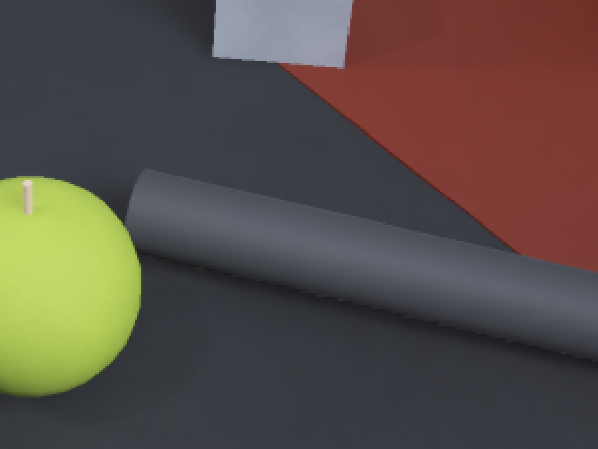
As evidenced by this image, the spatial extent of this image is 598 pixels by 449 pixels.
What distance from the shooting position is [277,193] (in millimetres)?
573

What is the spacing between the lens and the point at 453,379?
1.715ft

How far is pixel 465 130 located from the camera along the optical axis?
23.63 inches

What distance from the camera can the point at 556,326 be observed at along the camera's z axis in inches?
20.28

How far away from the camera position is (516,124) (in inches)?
23.80

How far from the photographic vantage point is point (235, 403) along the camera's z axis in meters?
0.509

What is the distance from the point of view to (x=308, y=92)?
0.610 metres

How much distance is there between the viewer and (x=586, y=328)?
0.514 metres

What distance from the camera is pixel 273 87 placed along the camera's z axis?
0.610 meters
